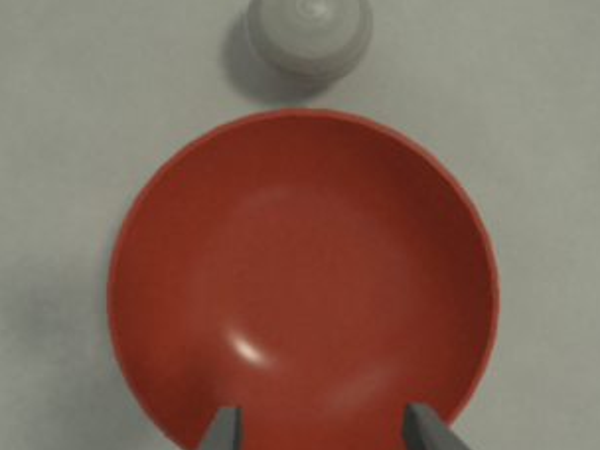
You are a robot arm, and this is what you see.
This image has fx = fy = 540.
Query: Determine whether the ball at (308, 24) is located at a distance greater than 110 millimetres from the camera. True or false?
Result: True.
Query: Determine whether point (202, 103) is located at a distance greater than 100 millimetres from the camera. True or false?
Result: True.
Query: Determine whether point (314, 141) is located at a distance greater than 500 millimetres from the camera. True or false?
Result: False.
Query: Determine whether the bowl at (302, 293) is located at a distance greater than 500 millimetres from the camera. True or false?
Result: False.
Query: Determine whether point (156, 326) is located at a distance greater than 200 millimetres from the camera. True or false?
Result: True.
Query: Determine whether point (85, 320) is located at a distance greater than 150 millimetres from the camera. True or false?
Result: True.
